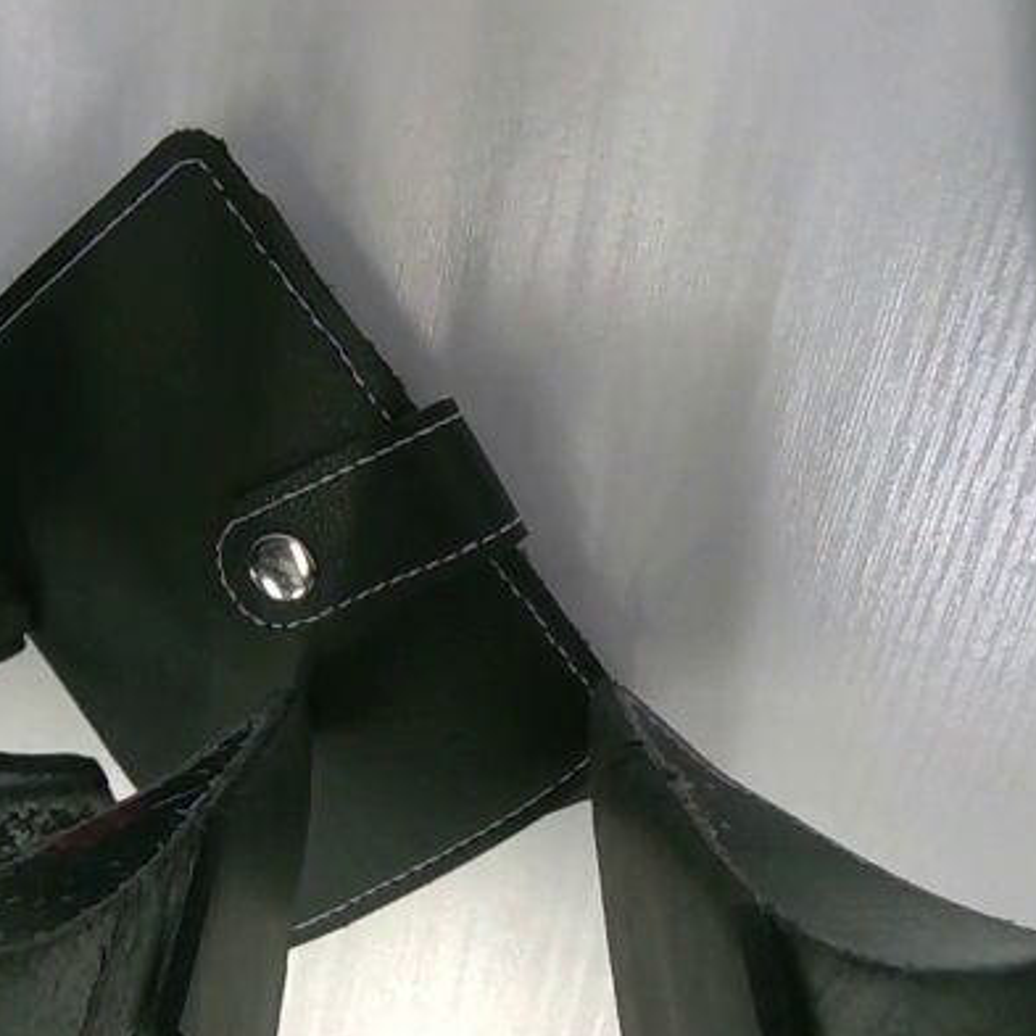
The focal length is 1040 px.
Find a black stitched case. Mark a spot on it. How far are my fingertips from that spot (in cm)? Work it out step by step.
Where the fingertips would meet: pixel (451, 708), depth ≈ 14.9 cm
Black stitched case: pixel (170, 402), depth ≈ 14.4 cm
Forward = object depth - fingertip depth = 14.4 - 14.9 = -0.5 cm
Right of the fingertips ≈ -3.9 cm
Down from the fingertips ≈ -4.3 cm
Total distance = √(forward² + right² + down²) = √((-0.5)² + (-3.9)² + (-4.3)²) = 5.8 cm
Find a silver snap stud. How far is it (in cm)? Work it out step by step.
Location: (280, 565)
Edges: (282, 533), (282, 602)
Size in the image = 602 - 533 = 69 px
True size ≈ 1.0 cm
Distance from the camera = focal length · true size / size in the image = 1040 · 1.0 / 69 = 15.1 cm
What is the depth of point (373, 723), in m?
0.15
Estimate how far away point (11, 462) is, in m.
0.15
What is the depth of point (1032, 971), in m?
0.04
